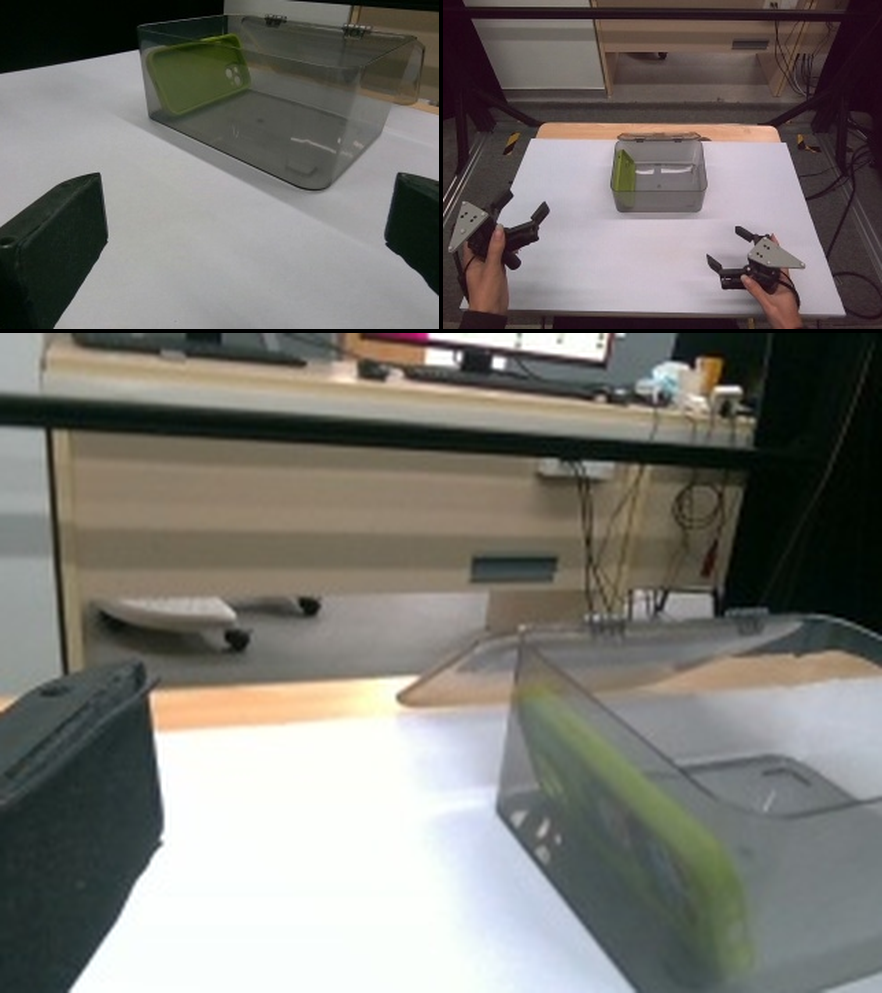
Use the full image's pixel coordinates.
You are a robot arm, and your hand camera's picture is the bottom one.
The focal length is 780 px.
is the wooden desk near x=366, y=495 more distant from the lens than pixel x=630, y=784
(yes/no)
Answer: Yes.
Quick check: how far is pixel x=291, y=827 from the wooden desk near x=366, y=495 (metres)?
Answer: Around 1.220 metres.
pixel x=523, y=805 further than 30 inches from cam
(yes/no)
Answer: No.
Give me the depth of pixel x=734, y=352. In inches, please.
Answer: Around 78.2 inches.
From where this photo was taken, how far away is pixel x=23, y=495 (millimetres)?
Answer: Around 1279 millimetres.
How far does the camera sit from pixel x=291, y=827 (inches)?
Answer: Around 15.0 inches.
